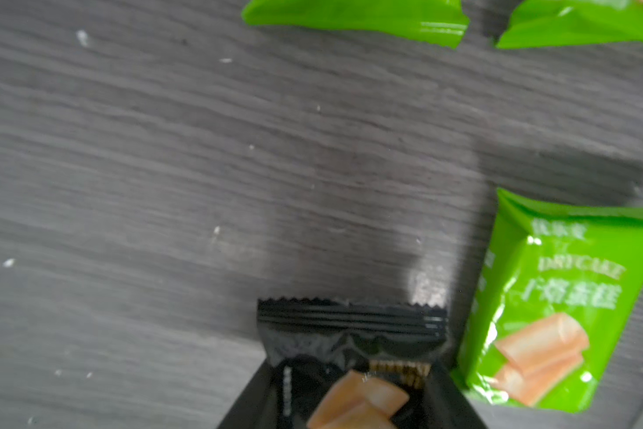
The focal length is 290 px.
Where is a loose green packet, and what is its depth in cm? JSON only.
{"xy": [554, 315], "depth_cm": 8.9}
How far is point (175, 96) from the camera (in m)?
0.08
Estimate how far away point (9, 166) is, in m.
0.09
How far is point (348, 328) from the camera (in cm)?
7.2
